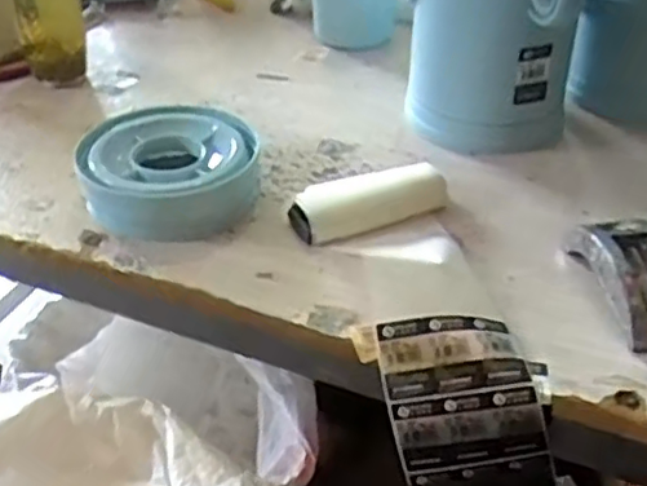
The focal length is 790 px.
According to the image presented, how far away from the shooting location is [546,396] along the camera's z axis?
0.524 m

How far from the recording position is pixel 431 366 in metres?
0.537

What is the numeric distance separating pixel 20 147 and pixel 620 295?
0.566 metres

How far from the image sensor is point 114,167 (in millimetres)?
655

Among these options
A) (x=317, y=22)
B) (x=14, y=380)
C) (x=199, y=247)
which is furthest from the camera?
(x=317, y=22)

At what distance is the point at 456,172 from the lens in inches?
28.68

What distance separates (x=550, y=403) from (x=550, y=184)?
10.12 inches

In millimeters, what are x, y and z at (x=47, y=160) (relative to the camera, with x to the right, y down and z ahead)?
(-264, -78, 746)

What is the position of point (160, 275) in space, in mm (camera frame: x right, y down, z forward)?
(-127, 26, 609)

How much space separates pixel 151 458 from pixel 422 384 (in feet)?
0.726

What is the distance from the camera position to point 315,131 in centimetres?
79.0

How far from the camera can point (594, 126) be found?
79.1cm

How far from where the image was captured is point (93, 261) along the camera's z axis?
627 mm

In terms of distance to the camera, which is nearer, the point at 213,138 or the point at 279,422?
the point at 213,138

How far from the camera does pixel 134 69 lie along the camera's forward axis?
90.7cm

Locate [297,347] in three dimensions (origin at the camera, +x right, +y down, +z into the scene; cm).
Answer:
(-1.9, 7.7, 58.2)

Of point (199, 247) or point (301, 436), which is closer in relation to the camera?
point (199, 247)

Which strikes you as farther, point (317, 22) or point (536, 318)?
point (317, 22)

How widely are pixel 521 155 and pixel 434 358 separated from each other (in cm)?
28.8

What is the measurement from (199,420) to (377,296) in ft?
1.906

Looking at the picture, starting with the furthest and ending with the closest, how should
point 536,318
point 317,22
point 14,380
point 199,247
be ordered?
1. point 317,22
2. point 14,380
3. point 199,247
4. point 536,318

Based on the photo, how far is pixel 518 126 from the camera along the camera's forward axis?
0.745 m

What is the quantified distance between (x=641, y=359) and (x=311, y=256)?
0.253 meters
